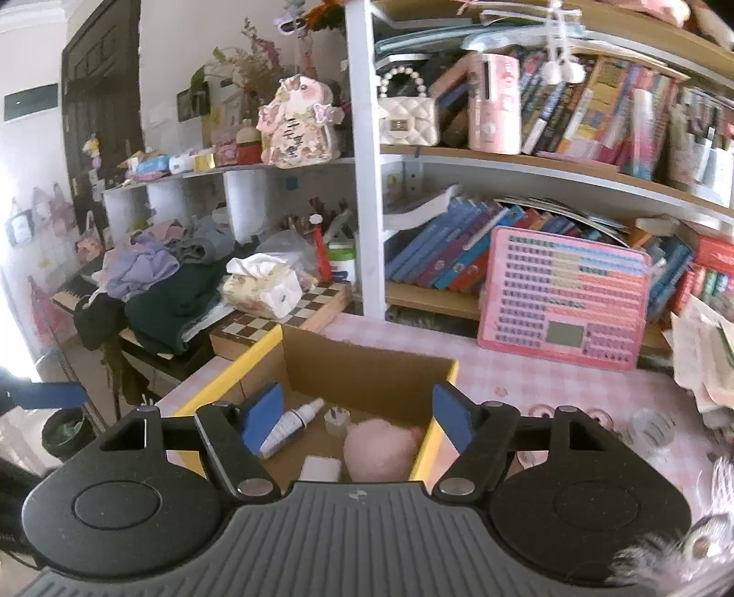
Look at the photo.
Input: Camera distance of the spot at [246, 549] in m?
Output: 0.039
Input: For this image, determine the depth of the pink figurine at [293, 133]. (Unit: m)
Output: 0.579
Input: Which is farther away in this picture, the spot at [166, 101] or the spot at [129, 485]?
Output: spot at [166, 101]
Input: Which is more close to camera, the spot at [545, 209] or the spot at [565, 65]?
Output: spot at [565, 65]
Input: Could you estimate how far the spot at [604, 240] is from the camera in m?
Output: 0.494
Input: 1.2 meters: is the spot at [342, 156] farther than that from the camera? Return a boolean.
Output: False
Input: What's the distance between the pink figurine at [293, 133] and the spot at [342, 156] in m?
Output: 0.109
